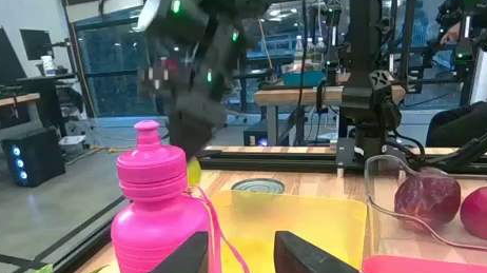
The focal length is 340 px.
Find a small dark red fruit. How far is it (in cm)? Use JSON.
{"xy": [428, 193], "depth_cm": 42.6}
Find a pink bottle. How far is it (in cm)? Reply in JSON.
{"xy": [166, 215], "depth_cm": 22.7}
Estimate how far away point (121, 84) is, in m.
5.299
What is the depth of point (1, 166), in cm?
370.8
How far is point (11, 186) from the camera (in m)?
3.477
